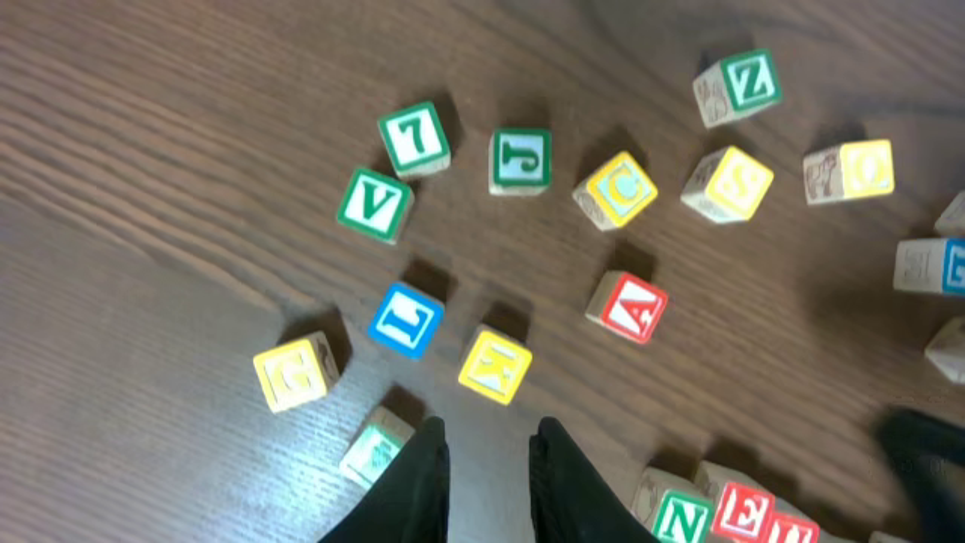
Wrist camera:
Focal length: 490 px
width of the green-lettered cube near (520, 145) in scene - 1.2 inches
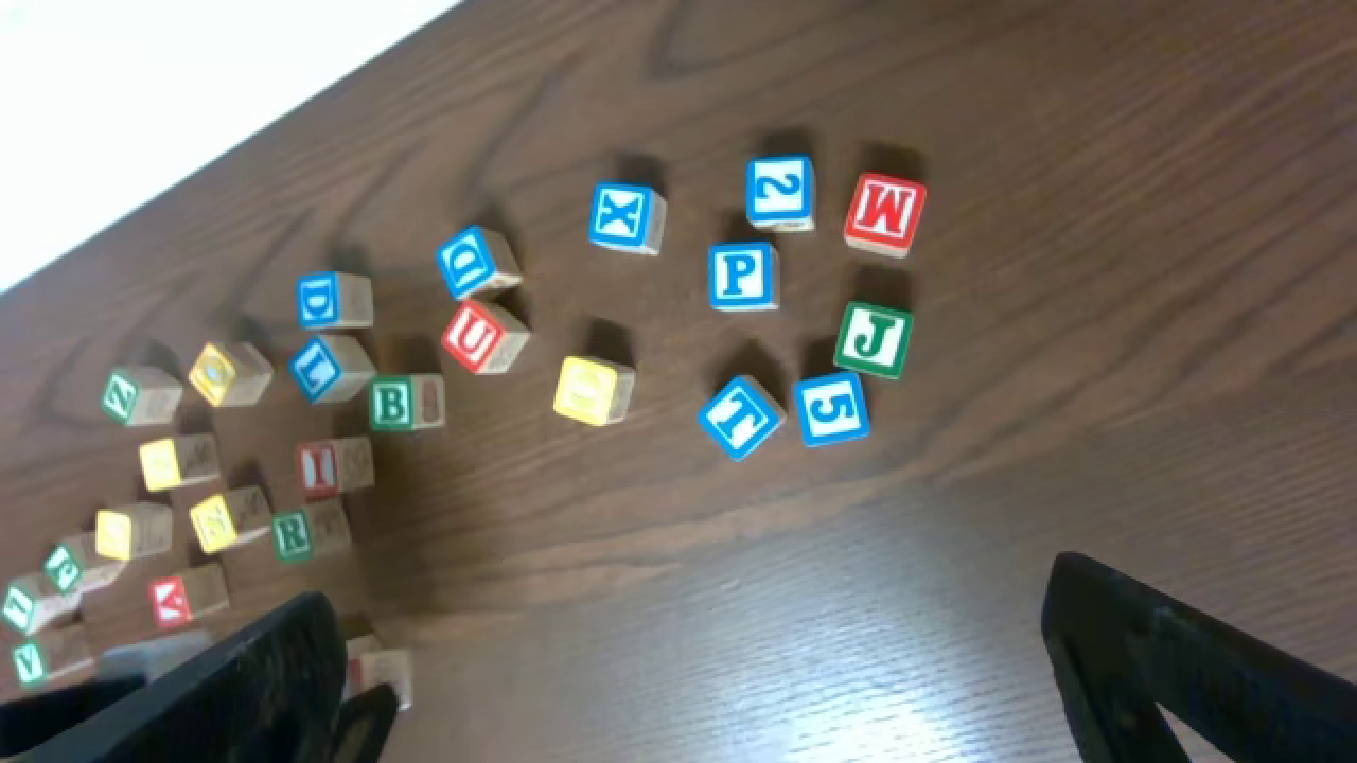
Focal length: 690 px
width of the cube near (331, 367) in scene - 1.6 inches
